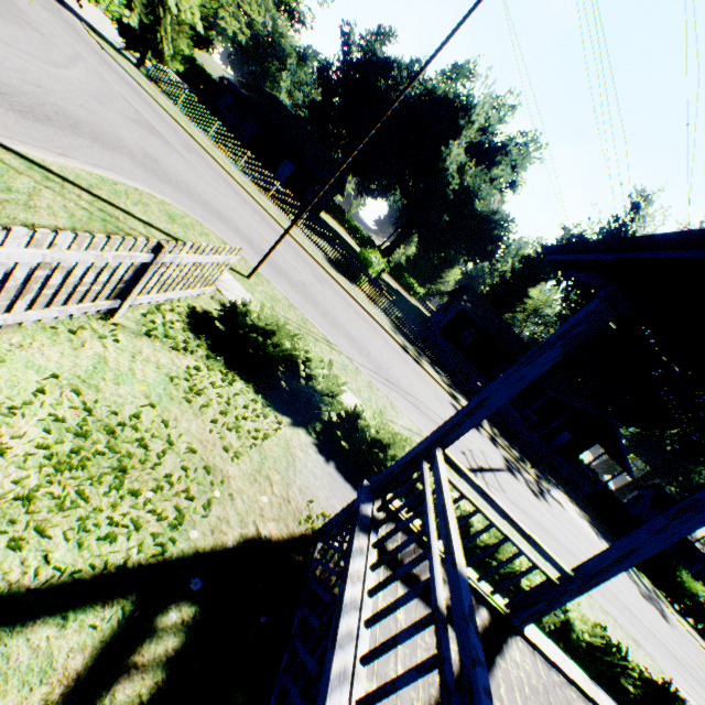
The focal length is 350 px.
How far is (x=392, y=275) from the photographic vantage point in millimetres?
63375

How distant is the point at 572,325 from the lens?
354cm

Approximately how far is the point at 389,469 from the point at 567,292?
51.8m

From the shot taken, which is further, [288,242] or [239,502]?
[288,242]

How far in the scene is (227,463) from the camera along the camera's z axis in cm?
441

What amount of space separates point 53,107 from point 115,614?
10.8m

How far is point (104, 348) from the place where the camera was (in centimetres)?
428

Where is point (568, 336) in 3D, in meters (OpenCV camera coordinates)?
(2.18, -0.16, 3.55)

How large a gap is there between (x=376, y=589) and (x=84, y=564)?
2.27 meters

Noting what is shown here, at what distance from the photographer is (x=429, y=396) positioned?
15.8 metres

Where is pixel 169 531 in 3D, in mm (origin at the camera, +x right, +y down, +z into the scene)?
(-1684, 1643, 3236)

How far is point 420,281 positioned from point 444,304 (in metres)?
31.1

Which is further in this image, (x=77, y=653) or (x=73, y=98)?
(x=73, y=98)

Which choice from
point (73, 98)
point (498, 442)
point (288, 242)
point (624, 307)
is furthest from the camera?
point (498, 442)

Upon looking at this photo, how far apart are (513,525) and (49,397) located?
5174 mm

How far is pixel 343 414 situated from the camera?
289 inches

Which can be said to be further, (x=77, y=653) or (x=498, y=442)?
(x=498, y=442)

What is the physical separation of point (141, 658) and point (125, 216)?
23.1ft

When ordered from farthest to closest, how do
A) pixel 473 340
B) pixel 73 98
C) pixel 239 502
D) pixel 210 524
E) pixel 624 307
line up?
pixel 473 340, pixel 73 98, pixel 239 502, pixel 210 524, pixel 624 307

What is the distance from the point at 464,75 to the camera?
117ft

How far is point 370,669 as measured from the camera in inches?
104

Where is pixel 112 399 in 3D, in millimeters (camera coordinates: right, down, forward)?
(-2628, 514, 3867)

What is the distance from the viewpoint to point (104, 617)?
8.33 ft
